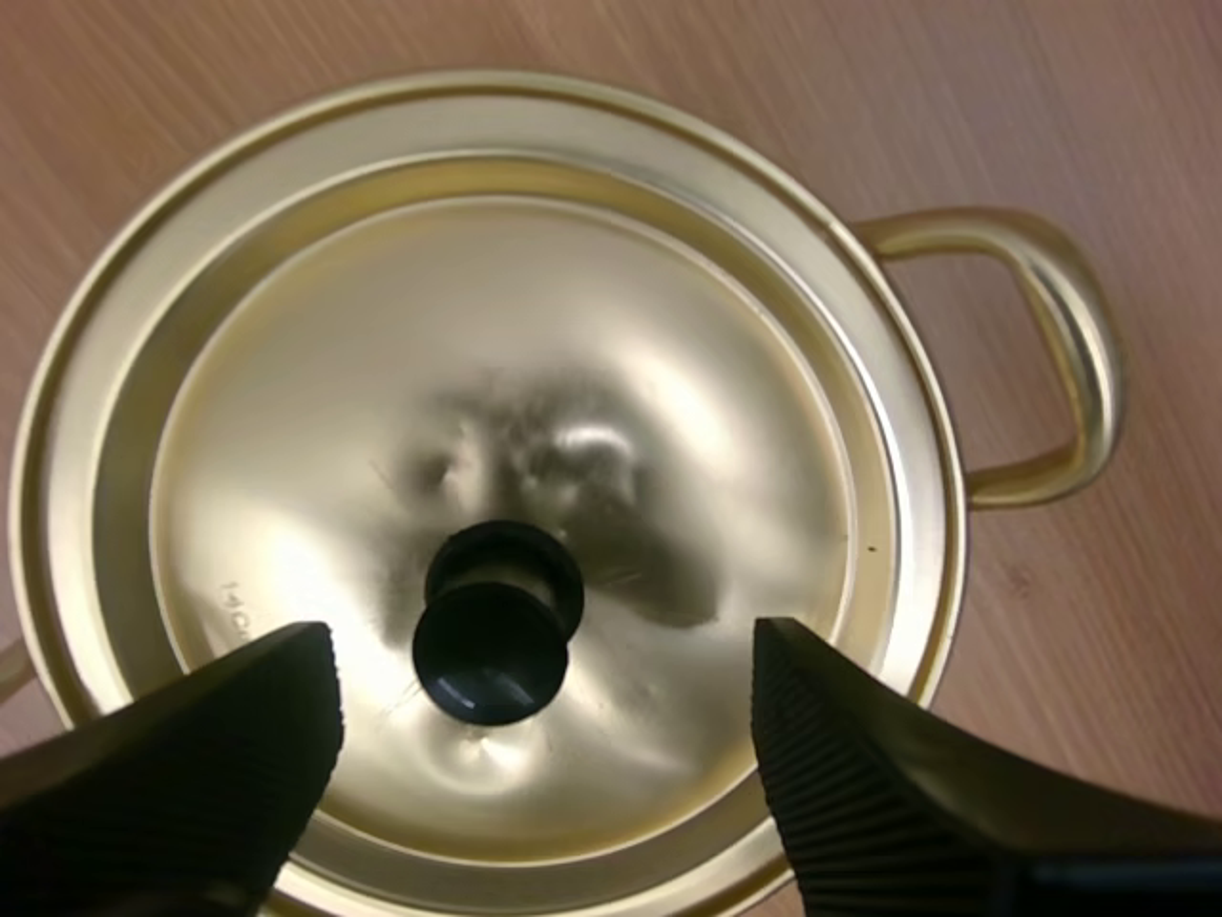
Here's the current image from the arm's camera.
<question>How wide does the hand have to open to take the knob located at <495, 646>?
Options: 0.2 in | 0.1 in | 0.9 in | 0.4 in</question>
<answer>0.9 in</answer>
<question>I need the actual distance from the lid located at <571, 344> to the knob located at <495, 646>, not the on-screen one.
Options: 1.2 in | 2.2 in</question>
<answer>2.2 in</answer>
